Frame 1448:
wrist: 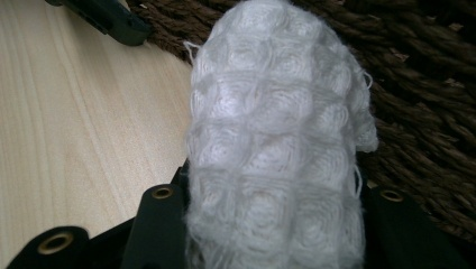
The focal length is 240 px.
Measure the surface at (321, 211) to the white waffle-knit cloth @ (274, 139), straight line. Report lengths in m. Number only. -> 0.021
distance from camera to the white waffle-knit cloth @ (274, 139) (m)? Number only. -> 0.064
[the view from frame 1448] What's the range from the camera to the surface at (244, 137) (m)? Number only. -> 0.066
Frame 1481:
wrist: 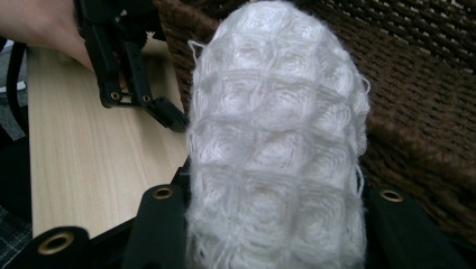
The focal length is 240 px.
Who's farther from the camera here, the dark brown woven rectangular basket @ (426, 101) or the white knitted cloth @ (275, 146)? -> dark brown woven rectangular basket
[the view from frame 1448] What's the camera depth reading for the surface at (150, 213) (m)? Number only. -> 0.064
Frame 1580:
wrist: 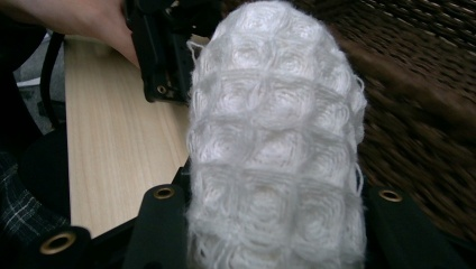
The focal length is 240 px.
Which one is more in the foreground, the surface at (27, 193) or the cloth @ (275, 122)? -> cloth @ (275, 122)
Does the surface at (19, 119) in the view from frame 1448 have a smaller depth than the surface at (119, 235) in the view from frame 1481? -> no
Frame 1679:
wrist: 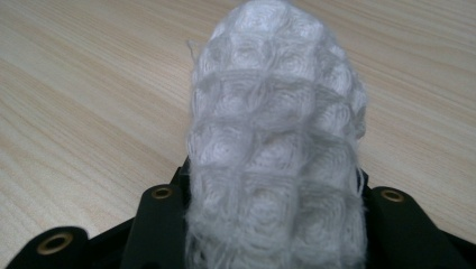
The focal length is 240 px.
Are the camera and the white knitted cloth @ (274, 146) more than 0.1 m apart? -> no
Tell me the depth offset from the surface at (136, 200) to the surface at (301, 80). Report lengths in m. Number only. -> -0.047
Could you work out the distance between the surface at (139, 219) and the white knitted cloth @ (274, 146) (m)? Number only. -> 0.039
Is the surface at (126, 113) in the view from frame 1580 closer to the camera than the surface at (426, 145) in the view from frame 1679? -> no
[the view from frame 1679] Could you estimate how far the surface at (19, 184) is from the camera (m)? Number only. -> 0.118
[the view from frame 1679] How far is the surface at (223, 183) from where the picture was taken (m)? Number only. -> 0.063
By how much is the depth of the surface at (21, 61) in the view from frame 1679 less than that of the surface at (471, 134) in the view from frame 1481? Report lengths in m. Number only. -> 0.079
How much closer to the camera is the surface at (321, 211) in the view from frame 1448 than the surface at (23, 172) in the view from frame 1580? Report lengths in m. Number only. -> 0.176
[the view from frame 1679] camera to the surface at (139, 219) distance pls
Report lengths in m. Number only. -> 0.062
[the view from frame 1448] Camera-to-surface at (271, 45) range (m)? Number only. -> 0.071
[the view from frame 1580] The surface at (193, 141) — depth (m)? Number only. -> 0.073
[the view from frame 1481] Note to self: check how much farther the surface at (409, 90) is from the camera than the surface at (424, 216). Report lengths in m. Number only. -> 0.195
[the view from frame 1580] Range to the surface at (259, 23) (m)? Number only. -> 0.075
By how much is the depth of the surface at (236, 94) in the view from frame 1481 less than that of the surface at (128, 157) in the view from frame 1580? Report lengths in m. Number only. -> 0.132
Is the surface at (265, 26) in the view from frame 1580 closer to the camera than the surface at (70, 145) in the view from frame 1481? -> yes
